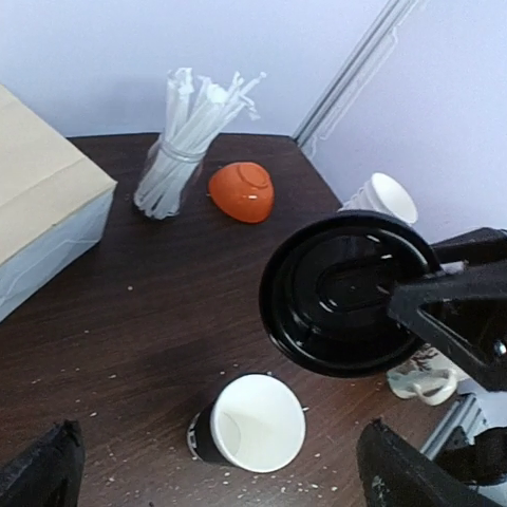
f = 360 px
Operator: In a copy of this image mirrored left-to-right, is the lid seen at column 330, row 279 to the left or right of the cup?
(A) right
(B) left
Robot: (B)
Operator: Would it be false to say the cup is to the left of the lid from the camera's view?
(A) no
(B) yes
Robot: (A)
Operator: To drag a selection box from the center of the cup to the center of the lid in top-origin pixel coordinates, would the y displacement be positive or negative?
(A) positive
(B) negative
Robot: (B)
Operator: Cropping in from just one edge, from which edge, top or bottom, would the cup survive longer than the lid?
(A) top
(B) bottom
Robot: (A)
